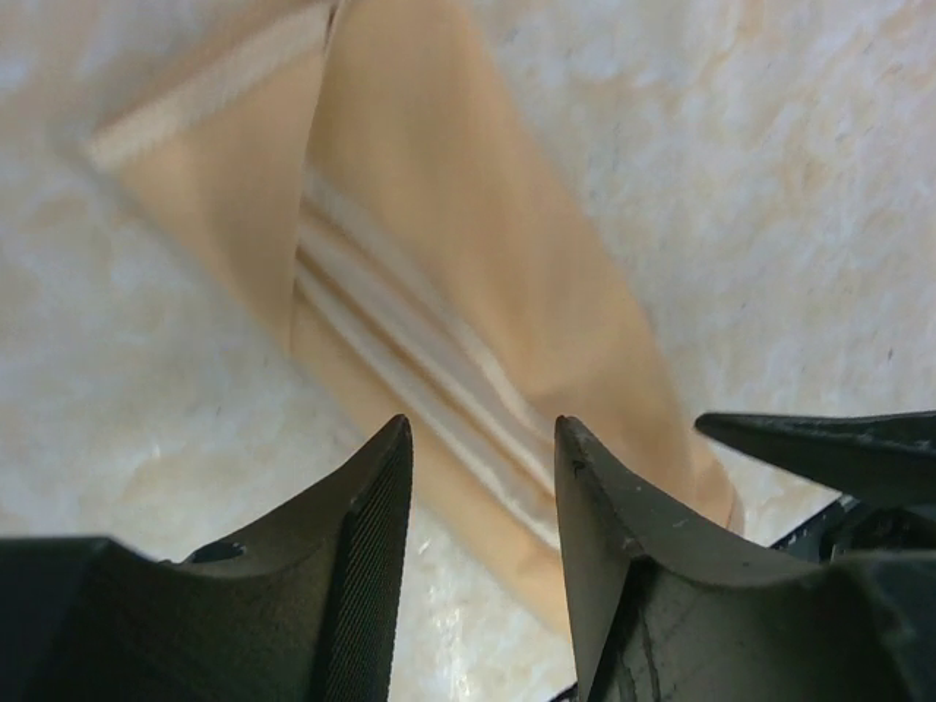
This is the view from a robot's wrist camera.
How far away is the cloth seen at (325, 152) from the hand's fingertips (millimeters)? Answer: 87
